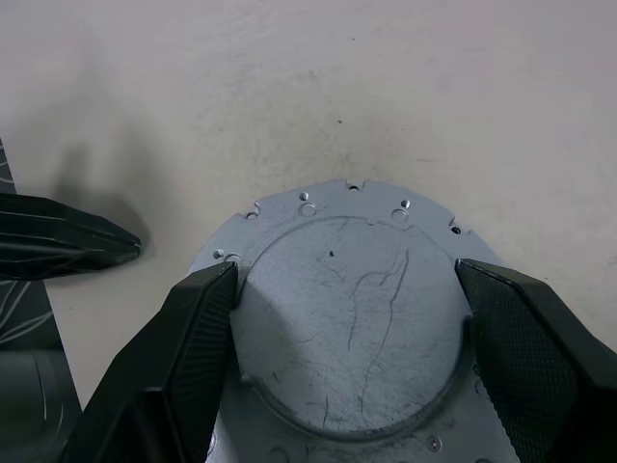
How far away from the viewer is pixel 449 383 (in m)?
0.085

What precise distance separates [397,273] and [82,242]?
0.119 meters

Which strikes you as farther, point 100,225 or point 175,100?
point 175,100

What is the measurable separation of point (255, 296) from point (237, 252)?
0.015m

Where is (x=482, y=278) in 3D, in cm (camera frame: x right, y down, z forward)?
(4.1, 1.1, 8.7)

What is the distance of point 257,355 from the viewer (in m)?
0.088

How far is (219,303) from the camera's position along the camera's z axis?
0.083 m

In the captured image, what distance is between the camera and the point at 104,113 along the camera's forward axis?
21.5cm

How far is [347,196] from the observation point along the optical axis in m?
0.112

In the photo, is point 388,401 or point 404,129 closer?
point 388,401

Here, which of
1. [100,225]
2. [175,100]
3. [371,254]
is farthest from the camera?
[175,100]

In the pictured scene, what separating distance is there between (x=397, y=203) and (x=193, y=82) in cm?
15.9

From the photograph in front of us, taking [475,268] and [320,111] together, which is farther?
[320,111]

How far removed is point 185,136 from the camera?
0.642 ft

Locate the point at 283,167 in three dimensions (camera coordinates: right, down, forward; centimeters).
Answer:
(-0.9, -3.0, 17.8)

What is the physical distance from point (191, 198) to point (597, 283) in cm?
16.5

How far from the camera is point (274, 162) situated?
0.591ft

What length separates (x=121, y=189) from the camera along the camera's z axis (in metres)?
0.185

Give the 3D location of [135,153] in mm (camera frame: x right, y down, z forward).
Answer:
(-87, -40, 196)

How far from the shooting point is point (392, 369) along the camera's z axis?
85mm

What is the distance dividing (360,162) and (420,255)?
0.083 meters

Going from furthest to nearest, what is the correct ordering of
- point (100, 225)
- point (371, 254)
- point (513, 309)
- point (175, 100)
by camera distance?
1. point (175, 100)
2. point (100, 225)
3. point (371, 254)
4. point (513, 309)
